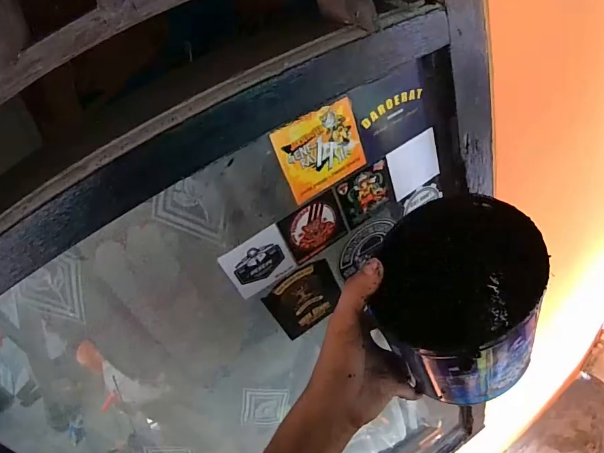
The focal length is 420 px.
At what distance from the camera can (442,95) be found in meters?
0.359

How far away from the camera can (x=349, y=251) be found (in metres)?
0.414

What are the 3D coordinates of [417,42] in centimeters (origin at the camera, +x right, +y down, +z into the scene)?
(8.9, -14.7, 30.3)

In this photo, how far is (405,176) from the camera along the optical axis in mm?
404

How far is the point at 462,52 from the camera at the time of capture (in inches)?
12.73

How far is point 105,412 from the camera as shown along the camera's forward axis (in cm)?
188.3

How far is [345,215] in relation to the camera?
0.389m

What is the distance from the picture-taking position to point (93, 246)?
1.188 ft

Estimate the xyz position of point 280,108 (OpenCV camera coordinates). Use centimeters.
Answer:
(-1.7, -8.3, 29.3)

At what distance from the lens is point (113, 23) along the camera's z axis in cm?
20.0

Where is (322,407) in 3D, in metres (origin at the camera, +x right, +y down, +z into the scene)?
(0.011, 0.141, 0.305)

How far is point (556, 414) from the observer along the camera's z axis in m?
1.413
